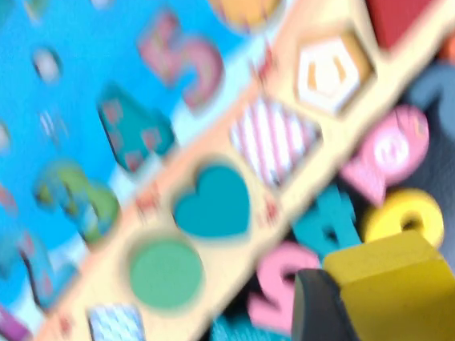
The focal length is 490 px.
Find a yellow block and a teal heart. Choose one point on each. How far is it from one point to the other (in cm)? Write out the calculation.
Yellow block: pixel (389, 281), depth ≈ 10.3 cm
Teal heart: pixel (215, 202), depth ≈ 21.2 cm
Offset in the image plane ≈ 3.8 cm
Depth offset = 21.2 − 10.3 = 10.9 cm
Total distance = √(offset in the image plane² + depth offset²) = √(3.8² + 10.9²) = 11.5 cm
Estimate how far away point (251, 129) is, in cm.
20.9
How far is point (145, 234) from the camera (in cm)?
21.6
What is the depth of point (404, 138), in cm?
20.6
